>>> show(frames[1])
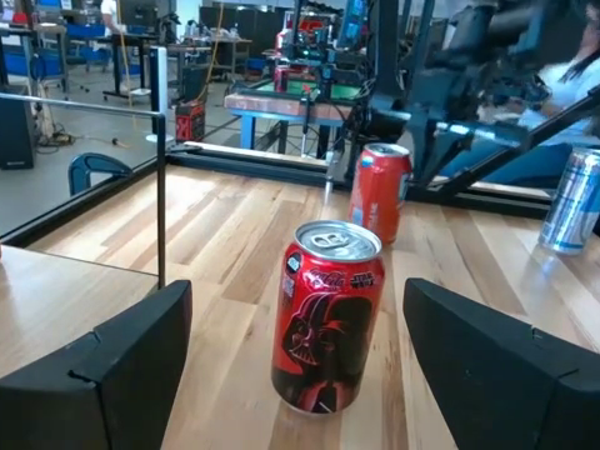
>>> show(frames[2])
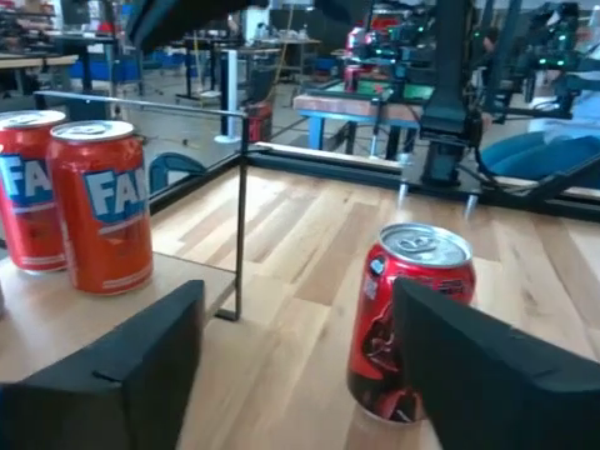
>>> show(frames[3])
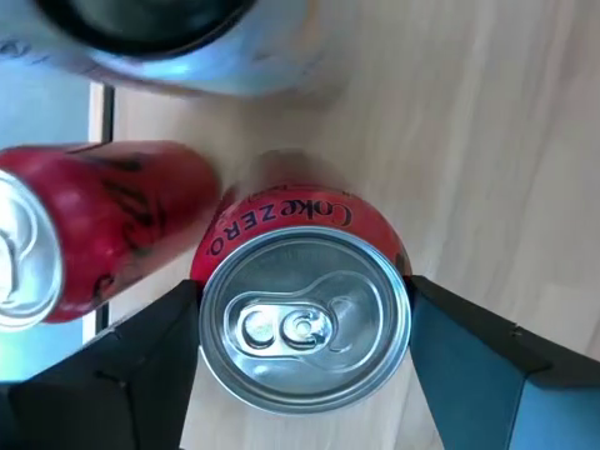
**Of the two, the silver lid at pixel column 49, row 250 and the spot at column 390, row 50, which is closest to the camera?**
The silver lid at pixel column 49, row 250

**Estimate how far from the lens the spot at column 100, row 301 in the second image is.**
0.291m

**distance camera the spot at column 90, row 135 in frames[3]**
0.231m

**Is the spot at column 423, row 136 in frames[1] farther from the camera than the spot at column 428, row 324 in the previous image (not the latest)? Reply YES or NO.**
YES

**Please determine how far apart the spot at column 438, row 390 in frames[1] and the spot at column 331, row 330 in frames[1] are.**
0.153m

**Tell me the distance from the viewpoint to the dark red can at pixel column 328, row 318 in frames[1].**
0.239m

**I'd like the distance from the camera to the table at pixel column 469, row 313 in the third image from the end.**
0.086m

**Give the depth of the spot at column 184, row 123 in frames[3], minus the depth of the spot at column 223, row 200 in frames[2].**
-0.403m

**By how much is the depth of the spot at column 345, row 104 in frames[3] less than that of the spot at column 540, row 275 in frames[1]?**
0.312m

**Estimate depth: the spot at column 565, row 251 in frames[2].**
0.540m

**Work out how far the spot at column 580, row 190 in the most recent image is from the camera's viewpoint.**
0.233m

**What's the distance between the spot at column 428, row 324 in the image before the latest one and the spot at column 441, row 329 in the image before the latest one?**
0.006m

